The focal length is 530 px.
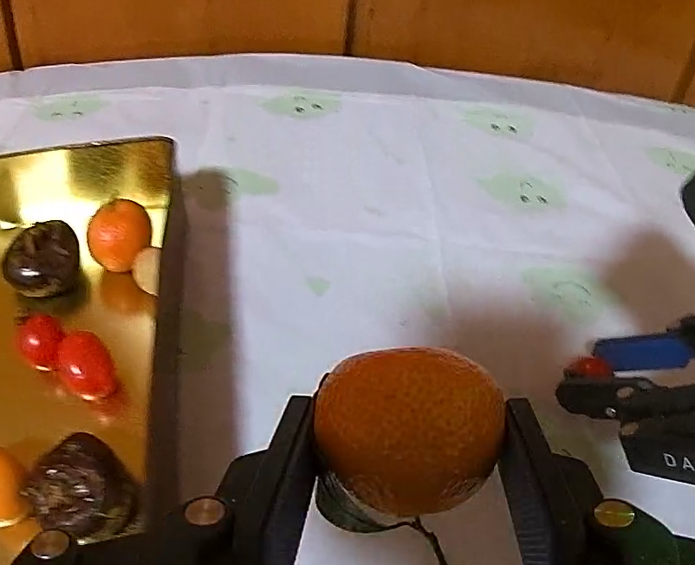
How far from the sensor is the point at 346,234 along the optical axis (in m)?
0.32

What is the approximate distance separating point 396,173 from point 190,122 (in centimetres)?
16.8

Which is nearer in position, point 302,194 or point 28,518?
point 28,518

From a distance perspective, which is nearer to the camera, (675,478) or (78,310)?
(675,478)

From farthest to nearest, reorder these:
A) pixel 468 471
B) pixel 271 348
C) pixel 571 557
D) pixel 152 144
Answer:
pixel 152 144, pixel 271 348, pixel 468 471, pixel 571 557

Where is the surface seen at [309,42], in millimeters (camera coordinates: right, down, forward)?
(-42, -237, 490)

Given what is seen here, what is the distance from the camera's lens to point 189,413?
9.03 inches

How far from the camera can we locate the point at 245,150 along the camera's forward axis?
14.58 inches

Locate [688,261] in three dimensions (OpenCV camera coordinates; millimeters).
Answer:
(250, -15, 335)

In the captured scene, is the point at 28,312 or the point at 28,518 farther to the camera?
the point at 28,312

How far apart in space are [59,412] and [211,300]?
10.0 cm

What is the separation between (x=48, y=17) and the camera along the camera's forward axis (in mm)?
445

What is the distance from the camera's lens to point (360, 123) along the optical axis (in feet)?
1.34

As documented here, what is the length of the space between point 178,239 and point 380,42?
1.085ft

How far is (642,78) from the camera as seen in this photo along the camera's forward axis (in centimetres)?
50.5

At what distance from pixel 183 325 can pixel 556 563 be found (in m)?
0.23

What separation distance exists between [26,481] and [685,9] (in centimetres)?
67.6

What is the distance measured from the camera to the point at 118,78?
0.45m

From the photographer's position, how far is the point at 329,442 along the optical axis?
0.353 feet

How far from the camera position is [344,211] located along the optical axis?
1.092 ft

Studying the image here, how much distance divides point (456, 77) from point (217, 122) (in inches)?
9.24

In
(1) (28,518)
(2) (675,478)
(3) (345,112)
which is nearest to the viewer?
(2) (675,478)

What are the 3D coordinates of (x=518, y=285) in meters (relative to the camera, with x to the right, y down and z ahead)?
(0.101, 0.002, 0.304)
